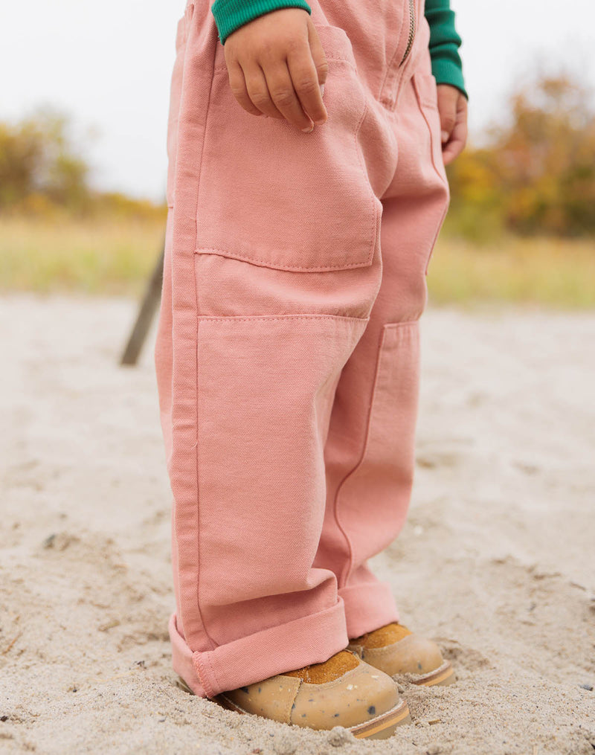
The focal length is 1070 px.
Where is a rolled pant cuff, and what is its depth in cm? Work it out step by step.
Position in the image: (260, 652)
Edge pixels: (176, 672), (345, 631)
Size in the image = √((345 − 176)² + (672 − 631)²) = 174 px
Physical size ≈ 11.6 cm
Depth = focal length × physical size / size in the image = 1070 × 11.6 / 174 = 71.3 cm
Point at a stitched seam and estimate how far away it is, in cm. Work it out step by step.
Position in the image: (197, 367)
Edge pixels: (193, 10), (210, 644)
Size in the image = √((210 − 193)² + (644 − 10)²) = 634 px
Physical size ≈ 42.5 cm
Depth = focal length × physical size / size in the image = 1070 × 42.5 / 634 = 71.7 cm
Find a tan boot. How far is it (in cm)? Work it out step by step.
Position in the image: (327, 698)
Edge pixels: (216, 695), (405, 703)
Size in the image = √((405 − 216)² + (703 − 695)²) = 189 px
Physical size ≈ 12.4 cm
Depth = focal length × physical size / size in the image = 1070 × 12.4 / 189 = 70.2 cm
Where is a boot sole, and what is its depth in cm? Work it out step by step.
Position in the image: (357, 731)
Edge pixels: (178, 683), (411, 721)
Size in the image = √((411 − 178)² + (721 − 683)²) = 236 px
Physical size ≈ 15.5 cm
Depth = focal length × physical size / size in the image = 1070 × 15.5 / 236 = 70.3 cm
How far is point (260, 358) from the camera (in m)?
0.674
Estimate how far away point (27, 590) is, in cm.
86.4
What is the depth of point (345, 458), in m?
0.787
